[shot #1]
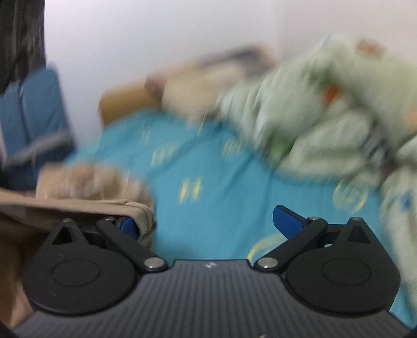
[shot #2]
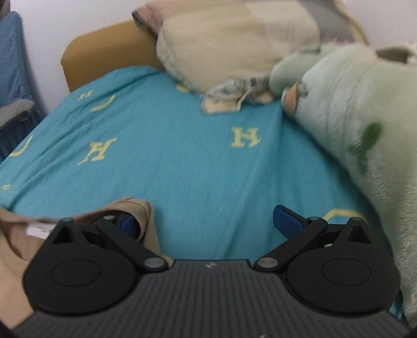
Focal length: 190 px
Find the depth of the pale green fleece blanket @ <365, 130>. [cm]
I'd estimate 11.9 centimetres.
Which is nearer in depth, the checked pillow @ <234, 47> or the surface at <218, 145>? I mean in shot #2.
The surface at <218, 145>.
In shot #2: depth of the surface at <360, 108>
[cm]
It's roughly 12.4 centimetres from the lens.
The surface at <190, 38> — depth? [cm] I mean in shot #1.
Close to 92.1 centimetres.
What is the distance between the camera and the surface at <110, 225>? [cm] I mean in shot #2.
The surface at <110, 225> sits about 7.7 centimetres away.
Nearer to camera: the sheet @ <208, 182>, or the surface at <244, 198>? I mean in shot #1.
The surface at <244, 198>, it seems.
